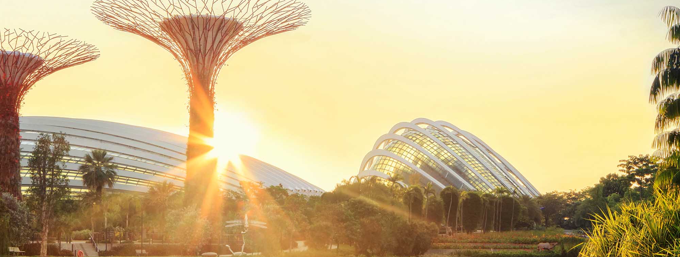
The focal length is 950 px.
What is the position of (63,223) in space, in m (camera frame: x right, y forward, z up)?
(-15.65, 52.94, -5.42)

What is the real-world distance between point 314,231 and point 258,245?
3250mm

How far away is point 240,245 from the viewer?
54195mm

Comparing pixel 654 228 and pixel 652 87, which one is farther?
pixel 652 87

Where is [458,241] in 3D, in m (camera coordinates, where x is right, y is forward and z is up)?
(8.09, 66.66, -7.85)

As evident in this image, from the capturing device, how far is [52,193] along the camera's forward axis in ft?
155

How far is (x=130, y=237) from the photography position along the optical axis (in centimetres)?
6041

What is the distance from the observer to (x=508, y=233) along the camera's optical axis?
69.7 metres

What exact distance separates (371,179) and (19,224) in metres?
30.7

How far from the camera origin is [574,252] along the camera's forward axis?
61595mm

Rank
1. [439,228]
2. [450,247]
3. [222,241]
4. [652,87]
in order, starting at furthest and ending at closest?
[439,228]
[450,247]
[222,241]
[652,87]

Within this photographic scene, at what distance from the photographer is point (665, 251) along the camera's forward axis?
70.8ft

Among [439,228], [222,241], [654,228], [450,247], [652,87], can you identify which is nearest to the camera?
[654,228]

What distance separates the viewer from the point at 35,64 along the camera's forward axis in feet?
192

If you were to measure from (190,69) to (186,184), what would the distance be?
23.0ft

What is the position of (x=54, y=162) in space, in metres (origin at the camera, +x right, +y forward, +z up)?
(-14.68, 47.97, -1.75)

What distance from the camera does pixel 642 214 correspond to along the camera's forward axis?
931 inches

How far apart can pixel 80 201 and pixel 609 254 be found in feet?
138

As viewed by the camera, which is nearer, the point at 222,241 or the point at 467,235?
the point at 222,241

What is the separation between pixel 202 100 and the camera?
54.0 meters

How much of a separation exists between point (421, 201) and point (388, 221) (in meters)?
23.7

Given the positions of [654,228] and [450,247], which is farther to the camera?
[450,247]

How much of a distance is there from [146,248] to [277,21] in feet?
48.3
